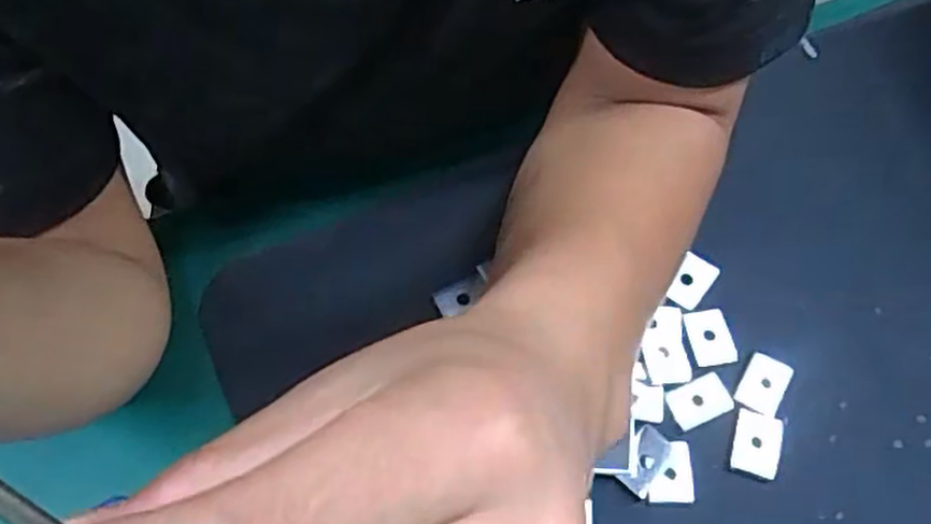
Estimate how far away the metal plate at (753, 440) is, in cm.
35.9
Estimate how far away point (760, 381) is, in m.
0.369
